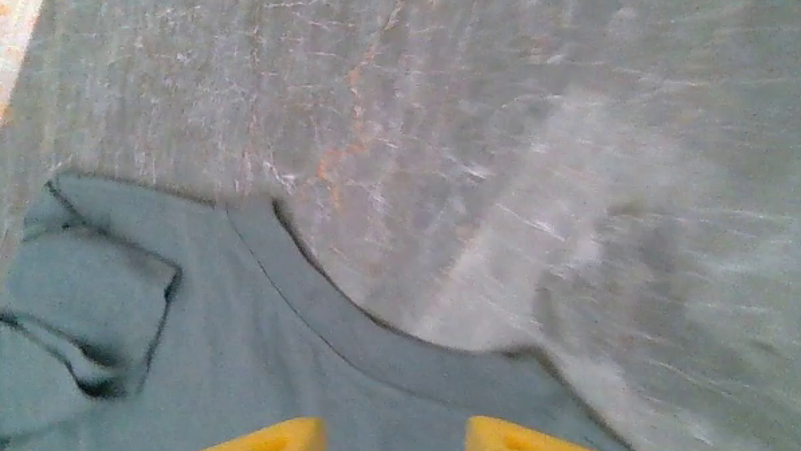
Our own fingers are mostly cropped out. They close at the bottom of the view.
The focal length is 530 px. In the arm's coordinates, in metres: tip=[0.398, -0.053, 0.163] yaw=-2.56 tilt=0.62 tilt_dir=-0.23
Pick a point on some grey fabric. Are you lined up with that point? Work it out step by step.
Grey fabric: at (262, 345)
Going straight down, the gripper lands at: (546, 319)
Gap right in the image ~ -0.152 m
Gap up in the image ~ -0.024 m
Image right, in the arm's axes = (cos(yaw), sin(yaw)) = (cos(-2.56), sin(-2.56)) = (-0.836, -0.549)
Image up, in the arm's axes = (-sin(yaw), cos(yaw)) = (0.549, -0.836)
Move = gap right * image right + gap up * image up = -0.152 * (-0.836, -0.549) + (-0.024) * (0.549, -0.836) = (0.114, 0.104) m
New position = tip + move = (0.398, -0.053) + (0.114, 0.104) = (0.512, 0.051) m
Distance to move = sqrt(0.114**2 + 0.104**2) = 0.154 m
Lined up (within 0.02 m)? 0.154 >= 0.02, so no
